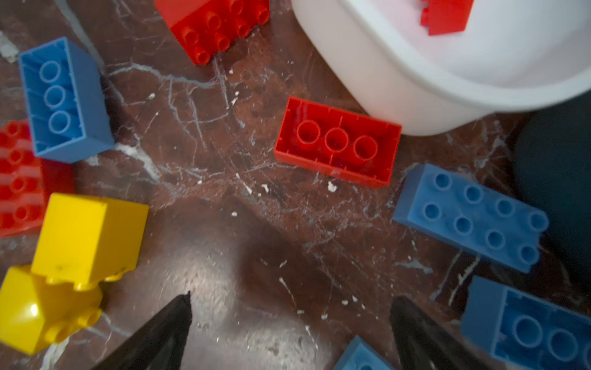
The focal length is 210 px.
If the blue brick located at (x=66, y=109) were reflected across the gripper in the camera view, which side of the gripper would it end up on, left or right? -> right
If the camera were rotated 180 degrees about its viewing axis, would the blue brick located at (x=66, y=109) appear to the right of the gripper? -> yes
If the items were listed from top to bottom as they appear in the image, would the blue brick located at (x=66, y=109) come after the yellow brick located at (x=89, y=244)? -> no
For someone standing in front of the camera and facing it, is the yellow brick located at (x=89, y=244) to their right or left? -> right
